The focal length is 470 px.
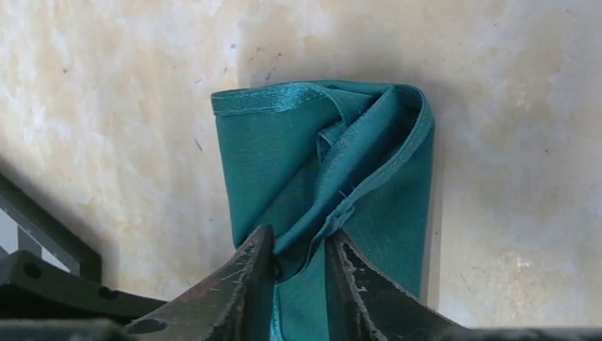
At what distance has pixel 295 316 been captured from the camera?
203 millimetres

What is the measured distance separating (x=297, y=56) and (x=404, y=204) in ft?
0.248

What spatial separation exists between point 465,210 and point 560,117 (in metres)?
0.045

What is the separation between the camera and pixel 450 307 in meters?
0.176

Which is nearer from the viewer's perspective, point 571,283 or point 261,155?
point 571,283

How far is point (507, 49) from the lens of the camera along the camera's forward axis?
0.478 ft

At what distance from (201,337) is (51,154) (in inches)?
12.60

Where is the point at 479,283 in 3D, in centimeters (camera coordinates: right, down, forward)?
(6.5, 4.1, 16.7)

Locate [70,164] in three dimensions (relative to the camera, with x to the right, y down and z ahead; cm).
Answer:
(-15.9, -0.4, 32.5)

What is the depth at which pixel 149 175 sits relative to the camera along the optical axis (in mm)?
273

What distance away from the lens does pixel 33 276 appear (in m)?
0.193

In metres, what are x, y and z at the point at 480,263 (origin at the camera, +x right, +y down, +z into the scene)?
(0.064, 0.033, 0.165)

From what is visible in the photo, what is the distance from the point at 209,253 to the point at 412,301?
182 mm

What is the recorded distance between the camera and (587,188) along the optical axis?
0.140 metres

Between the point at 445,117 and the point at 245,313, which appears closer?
the point at 245,313

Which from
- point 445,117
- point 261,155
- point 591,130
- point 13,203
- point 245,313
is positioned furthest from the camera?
point 13,203

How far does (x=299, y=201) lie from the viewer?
0.597 feet

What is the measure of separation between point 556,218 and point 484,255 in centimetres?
2.8

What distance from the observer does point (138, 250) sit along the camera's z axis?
0.975ft

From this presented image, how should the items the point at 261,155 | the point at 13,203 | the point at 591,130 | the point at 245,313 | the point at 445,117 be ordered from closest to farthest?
the point at 245,313 < the point at 591,130 < the point at 445,117 < the point at 261,155 < the point at 13,203

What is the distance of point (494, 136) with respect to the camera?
6.04 inches

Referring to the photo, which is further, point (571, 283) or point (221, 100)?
point (221, 100)

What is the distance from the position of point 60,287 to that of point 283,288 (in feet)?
0.301
